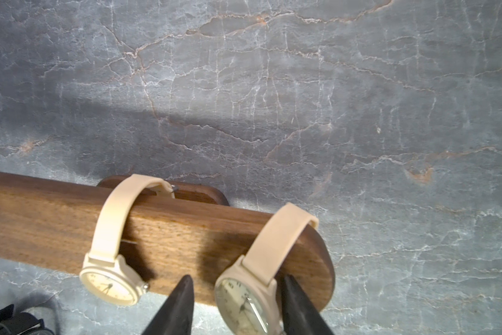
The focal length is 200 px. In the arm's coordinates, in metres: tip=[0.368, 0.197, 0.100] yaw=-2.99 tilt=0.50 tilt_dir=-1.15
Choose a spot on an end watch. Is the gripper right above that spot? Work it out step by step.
End watch: at (245, 309)
Spot straight below the gripper: (237, 288)
Offset right in the image ≈ 0.005 m
Offset up in the image ≈ -0.001 m
Image right, in the arm's axes = (cos(yaw), sin(yaw)) = (cos(-2.99), sin(-2.99)) = (-0.989, -0.151)
Image up, in the arm's axes = (-sin(yaw), cos(yaw)) = (0.151, -0.989)
Move = offset right × image right + offset up × image up = 0.005 × (-0.989, -0.151) + (-0.001) × (0.151, -0.989) = (-0.005, 0.000) m
New position = tip + move = (0.368, 0.197) + (-0.005, 0.000) = (0.363, 0.197) m
Length of the move = √((-0.005)² + 0.000²) = 0.005 m
Lined up (within 0.02 m)? 0.005 < 0.02, so yes
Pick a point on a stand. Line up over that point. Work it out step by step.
Stand: at (41, 217)
Spot straight below the gripper: (237, 288)
Offset right in the image ≈ -0.110 m
Offset up in the image ≈ 0.028 m
Image right, in the arm's axes = (cos(yaw), sin(yaw)) = (cos(-2.99), sin(-2.99)) = (-0.989, -0.151)
Image up, in the arm's axes = (-sin(yaw), cos(yaw)) = (0.151, -0.989)
Move = offset right × image right + offset up × image up = -0.110 × (-0.989, -0.151) + 0.028 × (0.151, -0.989) = (0.113, -0.011) m
New position = tip + move = (0.368, 0.197) + (0.113, -0.011) = (0.481, 0.186) m
Length of the move = √(0.113² + (-0.011)²) = 0.114 m
Lined up already (within 0.02 m)? 0.114 ≥ 0.02, so no
